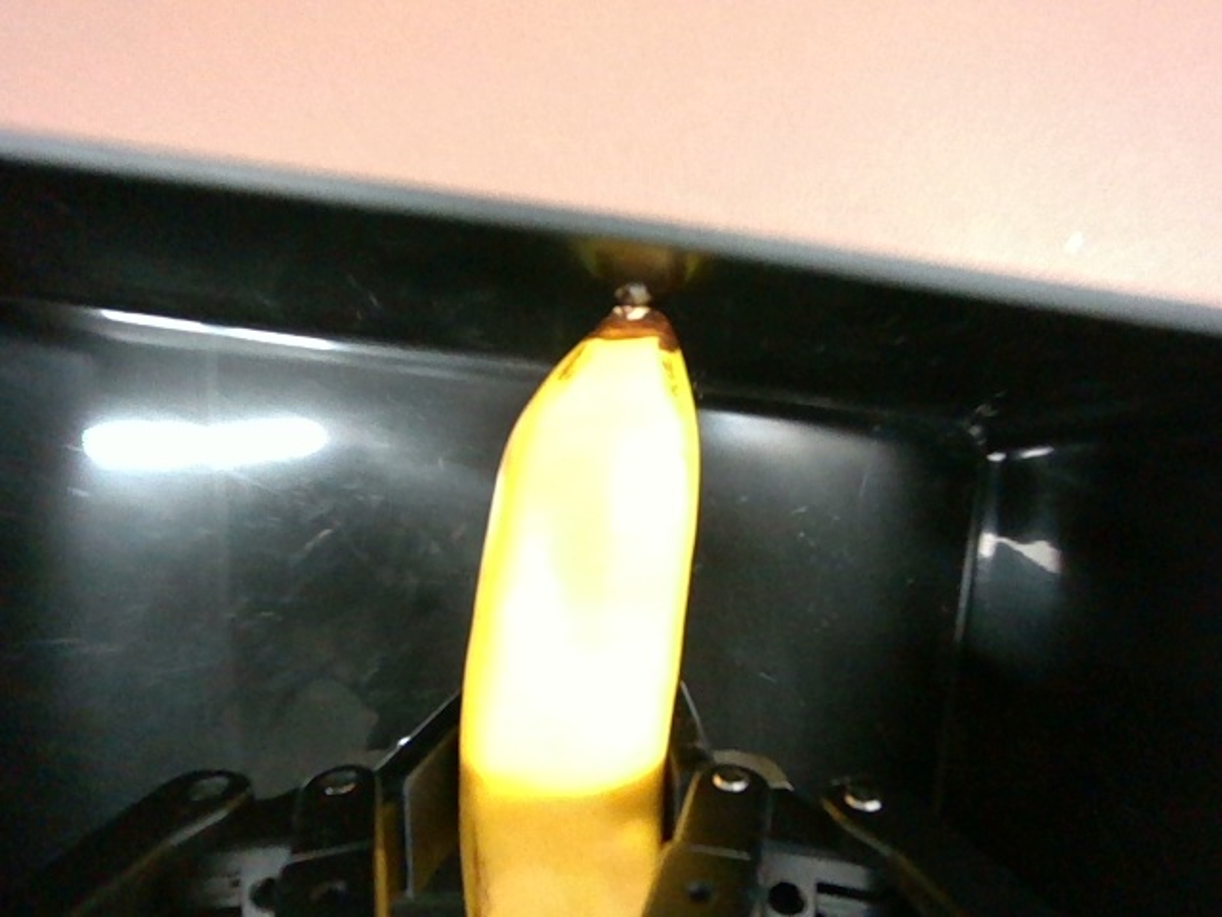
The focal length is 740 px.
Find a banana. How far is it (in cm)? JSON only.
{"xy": [569, 679], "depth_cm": 12.3}
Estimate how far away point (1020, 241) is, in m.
0.209
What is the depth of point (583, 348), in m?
0.128
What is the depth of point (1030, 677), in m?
0.186
